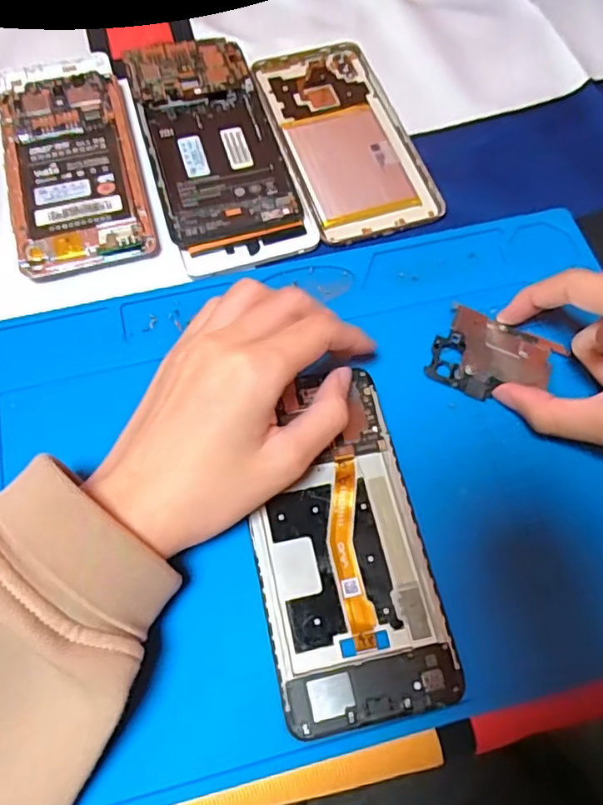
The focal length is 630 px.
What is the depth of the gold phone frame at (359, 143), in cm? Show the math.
Edges: (309, 49), (389, 234)
Real size across the line of sight: about 12.0 cm
Size in the image = sqrt((389 - 309)^2 + (234 - 49)^2) = 202 px
Distance = focal length * real size / size in the image = 630 * 12.0 / 202 = 37.4 cm
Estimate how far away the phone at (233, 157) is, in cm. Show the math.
Edges: (185, 41), (251, 266)
Real size across the line of sight: about 13.5 cm
Size in the image = sqrt((251 - 185)^2 + (266 - 41)^2) = 234 px
Distance = focal length * real size / size in the image = 630 * 13.5 / 234 = 36.3 cm
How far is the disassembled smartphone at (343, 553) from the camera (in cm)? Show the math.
Edges: (354, 370), (455, 703)
Real size across the line of sight: about 15.0 cm
Size in the image = sqrt((455 - 354)^2 + (703 - 370)^2) = 348 px
Distance = focal length * real size / size in the image = 630 * 15.0 / 348 = 27.2 cm
